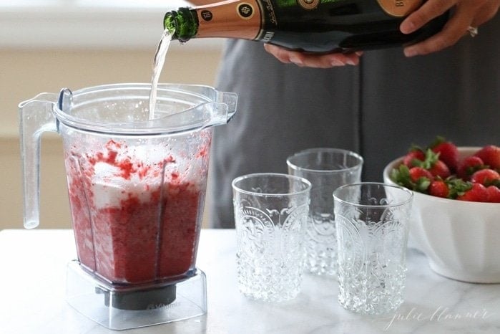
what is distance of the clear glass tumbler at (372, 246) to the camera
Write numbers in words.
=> One hundred eighteen centimetres.
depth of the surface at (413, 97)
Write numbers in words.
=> One hundred fifty-six centimetres.
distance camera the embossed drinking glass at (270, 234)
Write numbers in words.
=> One hundred twenty-one centimetres.
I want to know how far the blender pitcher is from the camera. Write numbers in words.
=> One hundred thirteen centimetres.
